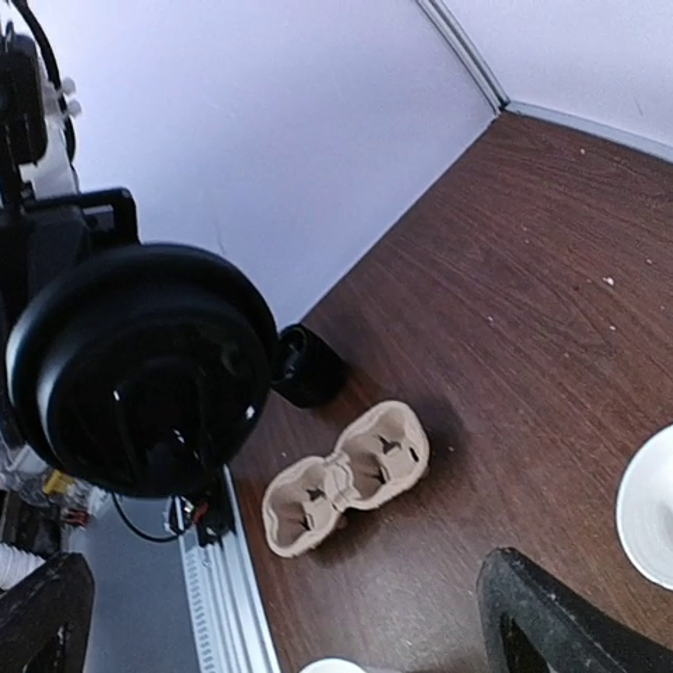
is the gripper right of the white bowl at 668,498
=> no
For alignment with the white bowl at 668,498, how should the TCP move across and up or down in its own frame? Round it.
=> 11 inches right / 5 inches down
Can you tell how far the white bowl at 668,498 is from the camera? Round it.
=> 10 inches
